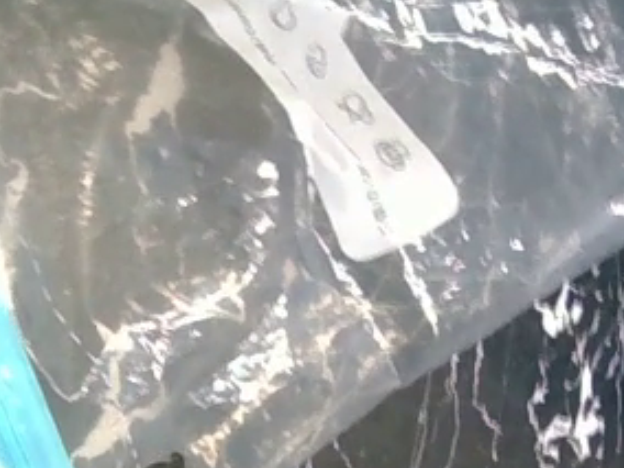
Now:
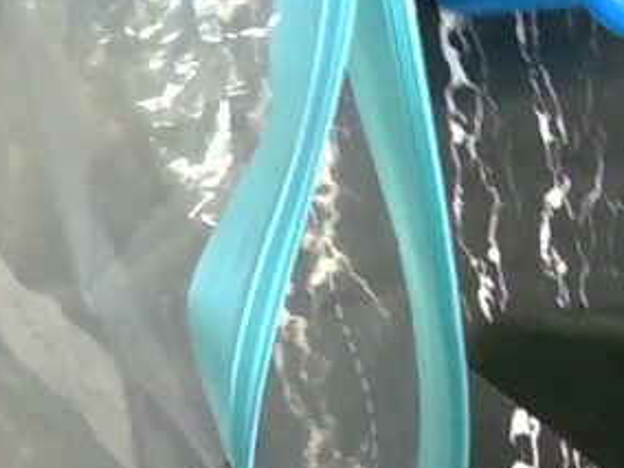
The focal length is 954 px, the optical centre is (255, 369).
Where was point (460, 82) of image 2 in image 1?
out of view
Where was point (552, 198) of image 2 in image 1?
out of view
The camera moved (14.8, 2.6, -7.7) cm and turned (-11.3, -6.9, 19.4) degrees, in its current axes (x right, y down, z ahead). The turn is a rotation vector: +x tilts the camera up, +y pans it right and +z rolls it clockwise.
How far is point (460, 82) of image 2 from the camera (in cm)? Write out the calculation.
In image 1: out of view, so can't triangulate
Estimated depth: about 49.2 cm
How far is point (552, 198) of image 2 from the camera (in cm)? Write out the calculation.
In image 1: out of view, so can't triangulate
Estimated depth: about 53.5 cm
